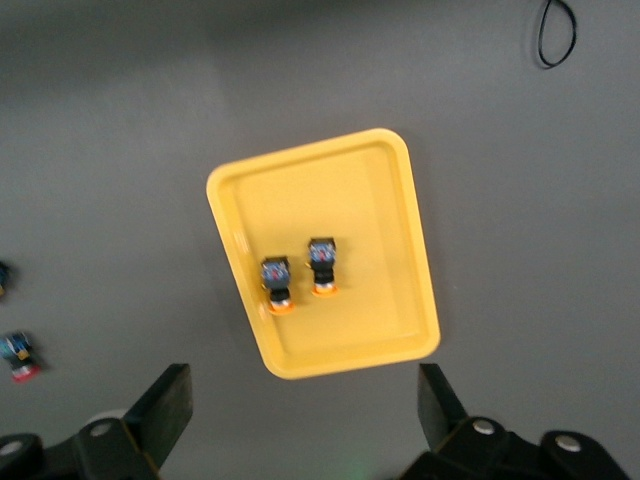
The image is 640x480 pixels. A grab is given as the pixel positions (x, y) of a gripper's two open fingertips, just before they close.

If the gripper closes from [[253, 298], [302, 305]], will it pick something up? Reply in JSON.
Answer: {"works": false, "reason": "blocked"}

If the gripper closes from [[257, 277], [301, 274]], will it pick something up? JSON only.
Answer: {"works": true}

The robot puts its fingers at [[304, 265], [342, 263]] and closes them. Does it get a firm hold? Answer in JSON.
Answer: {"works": true}

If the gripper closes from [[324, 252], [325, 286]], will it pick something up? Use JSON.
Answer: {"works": false, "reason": "too_narrow"}

